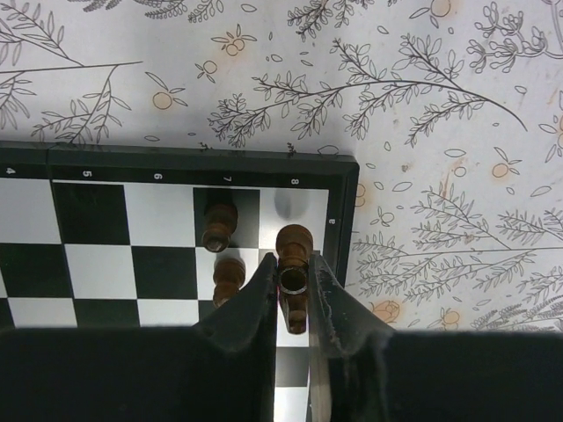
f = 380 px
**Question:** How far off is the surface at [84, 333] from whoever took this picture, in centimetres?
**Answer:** 3.4 cm

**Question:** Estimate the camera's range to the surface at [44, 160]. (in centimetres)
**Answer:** 17.3 cm

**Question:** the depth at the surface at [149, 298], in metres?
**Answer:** 0.201 m

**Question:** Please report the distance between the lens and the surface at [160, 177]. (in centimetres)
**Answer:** 17.7 cm

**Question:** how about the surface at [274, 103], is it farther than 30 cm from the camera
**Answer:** nope

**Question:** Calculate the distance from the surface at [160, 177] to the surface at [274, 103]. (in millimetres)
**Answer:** 63 mm

